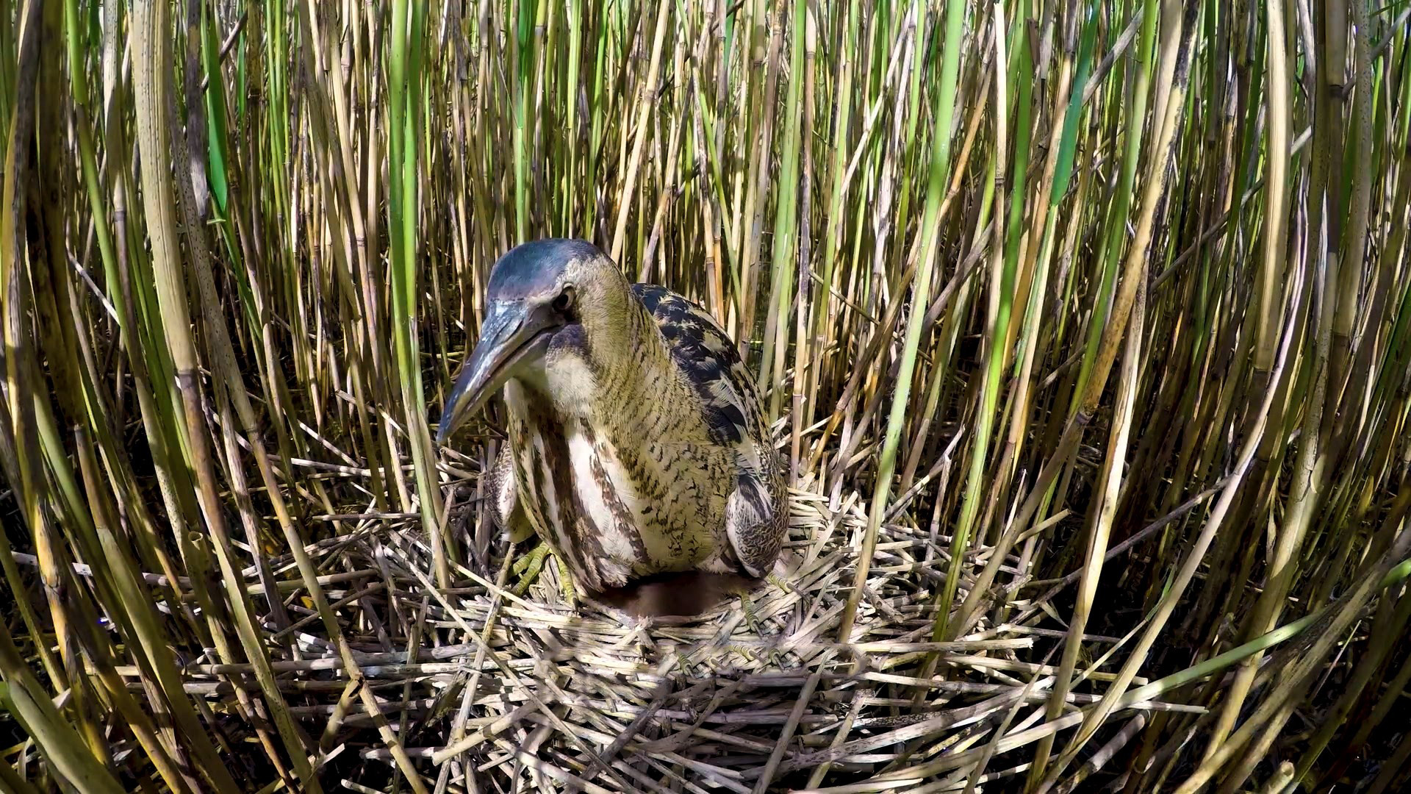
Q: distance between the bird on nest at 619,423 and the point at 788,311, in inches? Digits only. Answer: 6.6
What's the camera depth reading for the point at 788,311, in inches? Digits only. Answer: 25.9
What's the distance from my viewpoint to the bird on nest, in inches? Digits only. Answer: 20.8
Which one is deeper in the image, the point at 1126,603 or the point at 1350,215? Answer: point at 1126,603
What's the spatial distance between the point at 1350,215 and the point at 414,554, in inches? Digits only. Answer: 18.0
